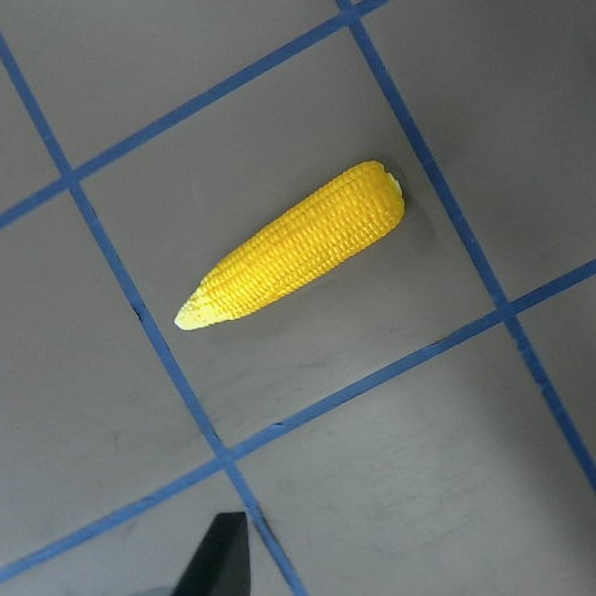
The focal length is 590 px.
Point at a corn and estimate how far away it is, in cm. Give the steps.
Pixel: (351, 212)
Opposite edges: (179, 327), (396, 182)
Apparent span = √((396 - 179)² + (327 - 182)²) = 261 px
True span ≈ 18.3 cm
Distance = focal length × true span / apparent span = 590 × 18.3 / 261 = 41.4 cm
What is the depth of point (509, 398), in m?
0.434
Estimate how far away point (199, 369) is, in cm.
45.0
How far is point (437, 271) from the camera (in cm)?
43.1
